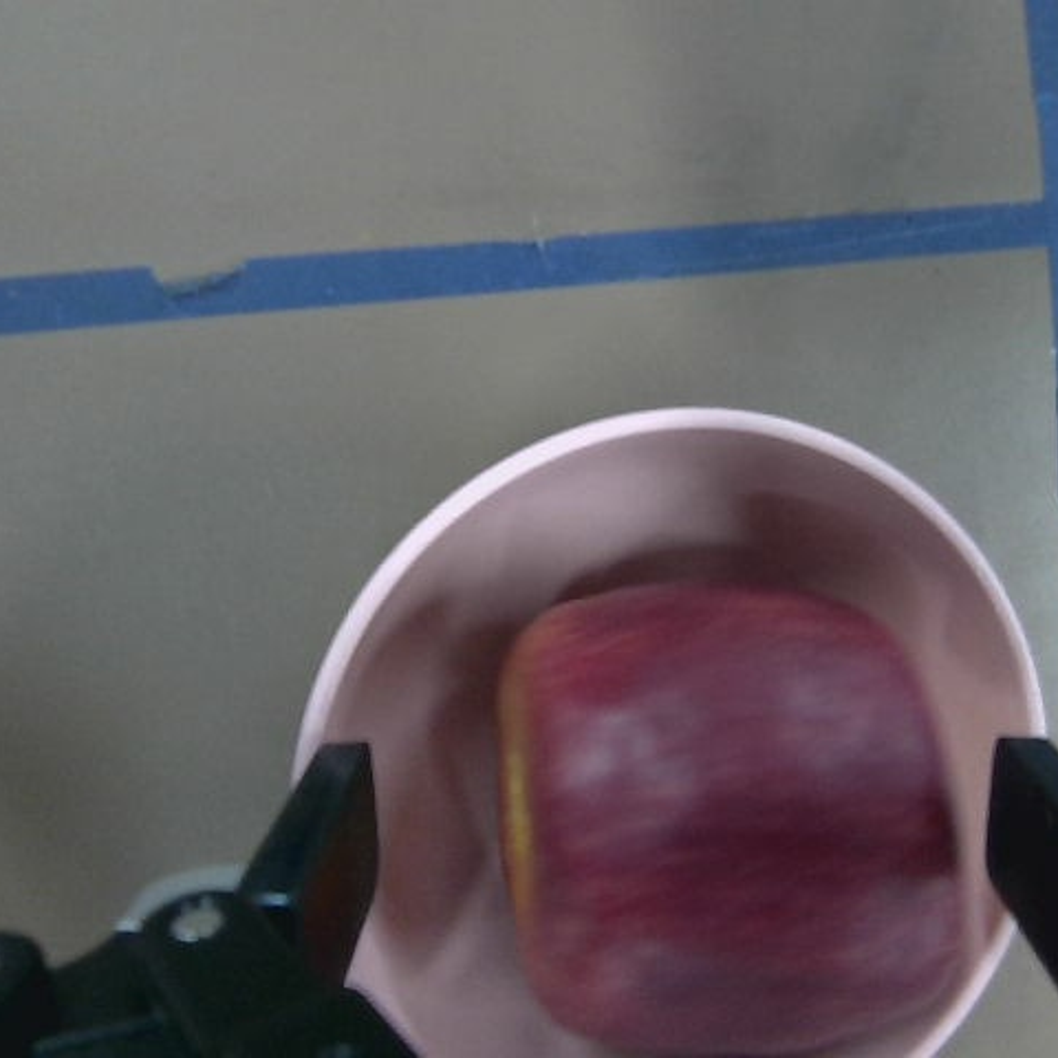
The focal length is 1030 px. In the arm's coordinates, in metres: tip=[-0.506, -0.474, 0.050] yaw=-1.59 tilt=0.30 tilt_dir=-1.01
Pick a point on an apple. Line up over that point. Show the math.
Apple: pixel (730, 854)
Going straight down, the gripper lands at: (678, 775)
Gap right in the picture ≈ 0.002 m
Gap up in the picture ≈ -0.007 m
Picture right, in the arm's axes = (cos(yaw), sin(yaw)) = (cos(-1.59), sin(-1.59)) = (-0.019, -1.000)
Picture up, in the arm's axes = (-sin(yaw), cos(yaw)) = (1.000, -0.019)
Move = gap right × picture right + gap up × picture up = 0.002 × (-0.019, -1.000) + (-0.007) × (1.000, -0.019) = (-0.007, -0.002) m
New position = tip + move = (-0.506, -0.474) + (-0.007, -0.002) = (-0.513, -0.476) m
Distance to move = √((-0.007)² + (-0.002)²) = 0.007 m
Lined up before the move (within 0.02 m)? 0.007 < 0.02, so yes
